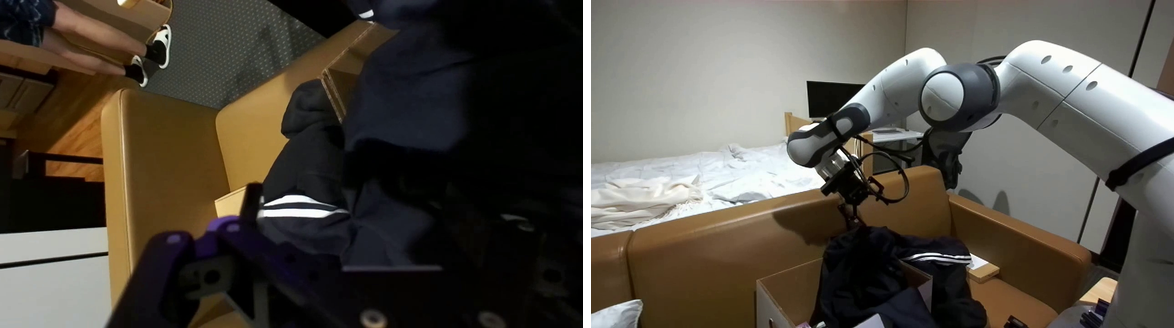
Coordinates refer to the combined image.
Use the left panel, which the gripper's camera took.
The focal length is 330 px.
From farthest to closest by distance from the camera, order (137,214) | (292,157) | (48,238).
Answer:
(48,238) → (137,214) → (292,157)

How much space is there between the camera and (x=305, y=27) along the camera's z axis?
1.31m

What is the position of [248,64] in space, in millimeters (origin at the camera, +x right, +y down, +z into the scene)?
(-206, -457, 1514)

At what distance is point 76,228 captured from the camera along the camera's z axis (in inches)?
66.18

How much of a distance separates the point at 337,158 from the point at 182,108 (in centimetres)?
53.8

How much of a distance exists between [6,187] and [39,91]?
7.246 feet

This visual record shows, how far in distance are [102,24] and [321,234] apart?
6.488 feet

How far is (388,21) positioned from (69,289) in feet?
6.08

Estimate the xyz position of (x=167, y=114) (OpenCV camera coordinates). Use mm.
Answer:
(-302, -120, 801)

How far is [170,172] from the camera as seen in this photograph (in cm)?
75.6

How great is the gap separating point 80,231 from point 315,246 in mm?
1666

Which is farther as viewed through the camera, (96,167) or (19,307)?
(96,167)

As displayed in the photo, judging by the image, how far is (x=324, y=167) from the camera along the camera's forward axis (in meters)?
0.44

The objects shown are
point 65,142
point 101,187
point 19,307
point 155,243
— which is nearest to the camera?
point 155,243

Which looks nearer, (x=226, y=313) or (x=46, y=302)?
(x=226, y=313)

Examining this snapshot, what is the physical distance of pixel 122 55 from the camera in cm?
214.7

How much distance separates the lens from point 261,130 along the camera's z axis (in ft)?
2.53

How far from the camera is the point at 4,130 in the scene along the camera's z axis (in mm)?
3839

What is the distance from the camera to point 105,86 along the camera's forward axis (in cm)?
249.9

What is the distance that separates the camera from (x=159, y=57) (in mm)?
2010

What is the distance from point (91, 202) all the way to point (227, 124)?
4.331 ft

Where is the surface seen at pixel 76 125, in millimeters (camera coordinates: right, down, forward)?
(-1831, -327, 2819)
